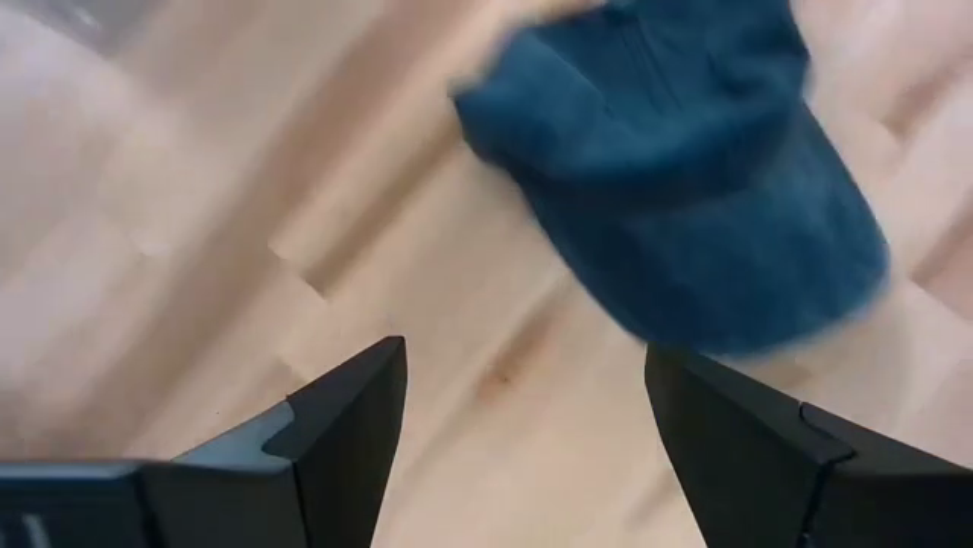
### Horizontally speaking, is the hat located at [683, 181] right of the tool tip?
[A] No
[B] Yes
B

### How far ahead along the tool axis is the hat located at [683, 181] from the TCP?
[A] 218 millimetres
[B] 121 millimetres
B

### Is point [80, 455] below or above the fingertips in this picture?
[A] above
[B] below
B

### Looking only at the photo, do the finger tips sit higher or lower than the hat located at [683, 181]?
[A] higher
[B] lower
B

